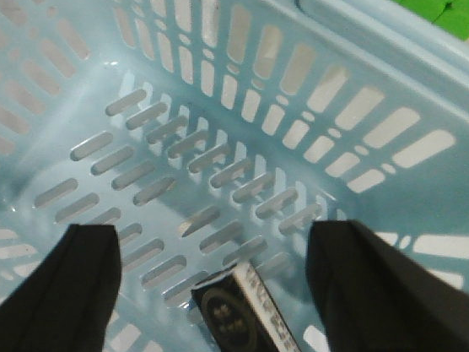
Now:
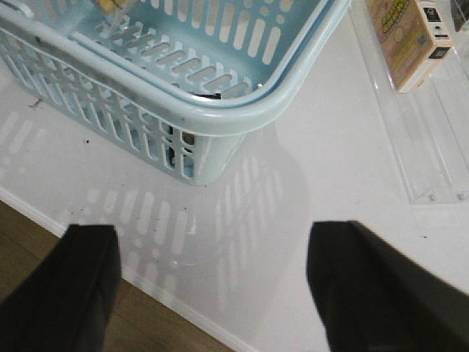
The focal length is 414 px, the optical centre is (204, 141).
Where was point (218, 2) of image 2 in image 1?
[285, 115]
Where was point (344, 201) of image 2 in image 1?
out of view
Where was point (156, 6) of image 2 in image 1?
[189, 83]
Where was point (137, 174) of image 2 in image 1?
out of view
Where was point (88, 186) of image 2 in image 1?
out of view
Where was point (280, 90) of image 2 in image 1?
out of view
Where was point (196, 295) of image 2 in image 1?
out of view
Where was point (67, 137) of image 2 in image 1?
hidden
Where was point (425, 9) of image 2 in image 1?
out of view
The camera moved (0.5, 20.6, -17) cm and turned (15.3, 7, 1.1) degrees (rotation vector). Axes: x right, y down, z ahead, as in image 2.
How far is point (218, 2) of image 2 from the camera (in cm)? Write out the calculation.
In image 1: (285, 115)
Lens distortion: small
Corrected for the turn = (285, 115) rotated by (-15.3, -7, -1.1) degrees = (235, 225)
Shift in y = 225 - 2 = 223 px
Pixels from centre = 225 - 141 = 84 px
Depth = (focal length * move down - pixels from centre * move ahead) / shift = (414 * 20.6 - 84 * (-17)) / 223 = (8528.4 - (-1428)) / 223 = 9956.4 / 223 = 44.6 cm
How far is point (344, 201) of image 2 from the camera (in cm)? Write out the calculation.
In image 1: out of view, so can't triangulate
Depth ~ 43.1 cm
